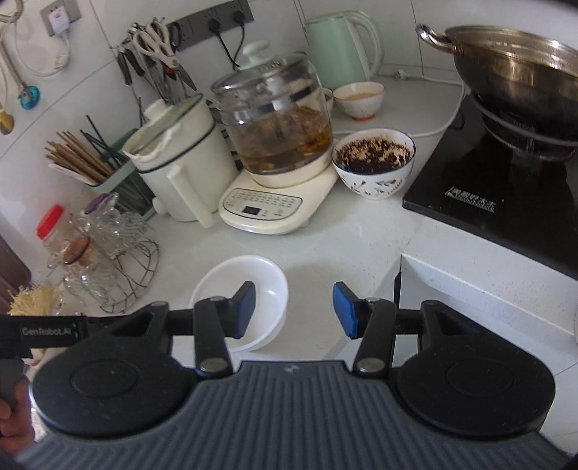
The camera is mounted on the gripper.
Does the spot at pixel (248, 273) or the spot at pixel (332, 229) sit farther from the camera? The spot at pixel (332, 229), by depth.
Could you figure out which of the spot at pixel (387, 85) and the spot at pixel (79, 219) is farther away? The more distant is the spot at pixel (387, 85).
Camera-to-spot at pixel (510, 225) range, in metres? The depth is 0.259 meters.
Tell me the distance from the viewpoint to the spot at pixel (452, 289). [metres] Looks like 0.274 meters.
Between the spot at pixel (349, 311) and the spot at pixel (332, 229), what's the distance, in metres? Looks like 0.272 meters.
